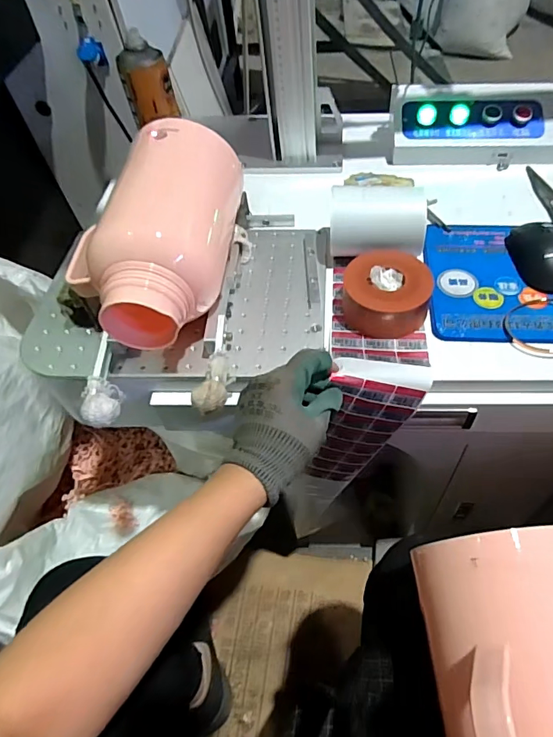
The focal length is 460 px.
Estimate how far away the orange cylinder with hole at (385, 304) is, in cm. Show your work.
Edge pixels: (341, 294), (432, 294)
Actual span ≈ 10.0 cm
Span in pixels = 432 - 341 = 91 px
Distance = focal length · actual span / span in pixels = 460 · 10.0 / 91 = 50.5 cm
